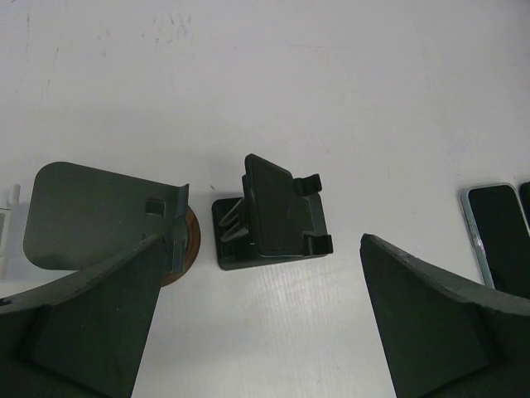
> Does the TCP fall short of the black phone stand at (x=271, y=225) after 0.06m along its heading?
no
